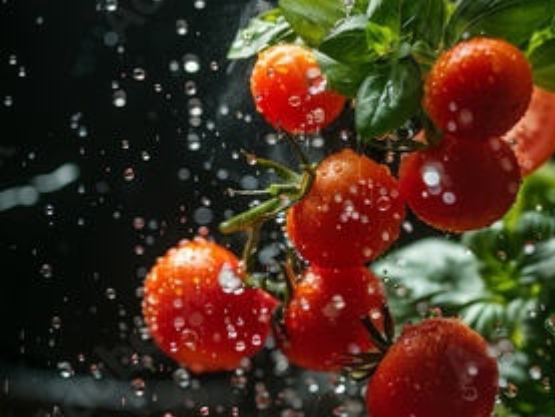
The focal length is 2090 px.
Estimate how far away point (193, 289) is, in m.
0.660
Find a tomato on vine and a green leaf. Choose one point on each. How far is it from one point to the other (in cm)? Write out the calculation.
Tomato on vine: at (205, 307), depth ≈ 66.2 cm
Green leaf: at (503, 13), depth ≈ 63.4 cm
Difference across the image ≈ 13.0 cm
Depth difference = 66.2 − 63.4 = 2.8 cm
Total distance = √(difference across the image² + depth difference²) = √(13.0² + 2.8²) = 13.3 cm
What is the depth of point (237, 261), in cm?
66.7
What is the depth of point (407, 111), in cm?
61.9
